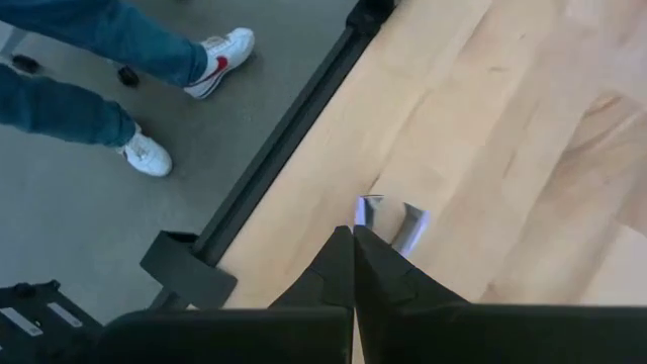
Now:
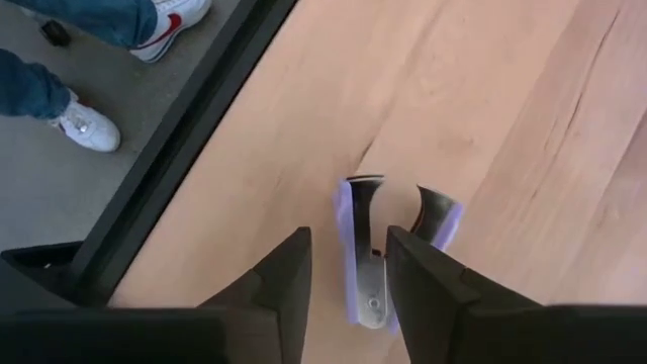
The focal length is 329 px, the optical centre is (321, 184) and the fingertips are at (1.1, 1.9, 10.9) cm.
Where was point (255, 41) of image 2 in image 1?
[313, 108]
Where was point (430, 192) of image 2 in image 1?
[411, 207]
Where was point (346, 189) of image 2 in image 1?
[361, 202]
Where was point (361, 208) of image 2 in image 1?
[369, 215]
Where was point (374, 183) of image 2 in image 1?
[378, 199]
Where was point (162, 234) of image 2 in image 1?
[248, 228]
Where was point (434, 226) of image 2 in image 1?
[410, 229]
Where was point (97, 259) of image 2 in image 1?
[210, 241]
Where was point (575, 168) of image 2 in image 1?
[510, 196]
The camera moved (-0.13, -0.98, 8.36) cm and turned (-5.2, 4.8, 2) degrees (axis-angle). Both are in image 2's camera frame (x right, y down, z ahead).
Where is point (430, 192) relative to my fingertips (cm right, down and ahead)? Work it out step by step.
Match in image 1: (411, 207)
Lens distortion: small
Corrected for the turn = (411, 207) rotated by (5.2, -4.8, -2) degrees = (382, 174)
Disparity in x = 382 - 430 = -48 px
Pixels from centre = 382 - 321 = 61 px
Depth = (focal length · move right - pixels from centre · move ahead) / disparity = (329 · (-0.13) - 61 · 8.36) / (-48) = (-42.77 - 509.96) / (-48) = -552.73 / (-48) = 11.5 cm
Right of the camera = (x - centre x) · depth / focal length = (430 - 321) · 11.5 / 329 = 3.8 cm
Down from the camera = (y - centre y) · depth / focal length = (192 - 184) · 11.5 / 329 = 0.3 cm
From the fingertips = (right, down, depth) - fingertips = (3.8, 0.3, 11.5) - (1.1, 1.9, 10.9) = (2.7, -1.6, 0.6) cm
Between the fingers? maybe
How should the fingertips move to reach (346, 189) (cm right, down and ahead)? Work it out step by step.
Match in image 1: (361, 202)
Lens distortion: small
Corrected for the turn = (361, 202) rotated by (5.2, -4.8, -2) degrees = (333, 171)
Disparity in y = 171 - 189 = -18 px
Pixels from centre = 171 - 184 = -13 px
Depth = (focal length · move down - pixels from centre · move ahead) / disparity = (329 · (-0.98) - (-13) · 8.36) / (-18) = (-322.42 - (-108.68)) / (-18) = -213.74 / (-18) = 11.9 cm
Right of the camera = (x - centre x) · depth / focal length = (346 - 321) · 11.9 / 329 = 0.9 cm
Down from the camera = (y - centre y) · depth / focal length = (189 - 184) · 11.9 / 329 = 0.2 cm
From the fingertips = (right, down, depth) - fingertips = (0.9, 0.2, 11.9) - (1.1, 1.9, 10.9) = (-0.2, -1.7, 1.0) cm
Between the fingers? maybe
